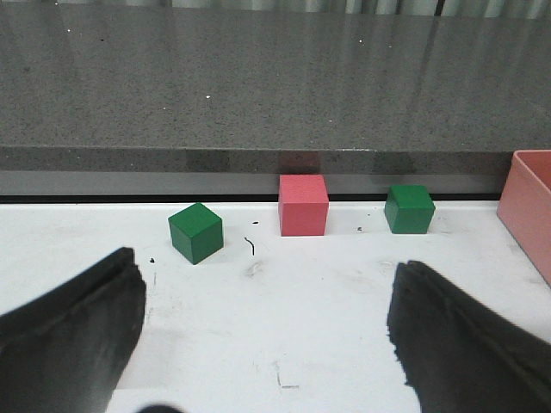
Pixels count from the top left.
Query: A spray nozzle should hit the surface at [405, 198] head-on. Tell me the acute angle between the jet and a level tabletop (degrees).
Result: 87 deg
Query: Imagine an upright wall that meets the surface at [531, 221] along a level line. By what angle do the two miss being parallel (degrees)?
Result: 5 deg
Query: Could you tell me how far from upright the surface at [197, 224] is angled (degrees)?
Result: 87 deg
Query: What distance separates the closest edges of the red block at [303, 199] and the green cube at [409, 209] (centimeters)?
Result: 9.1 cm
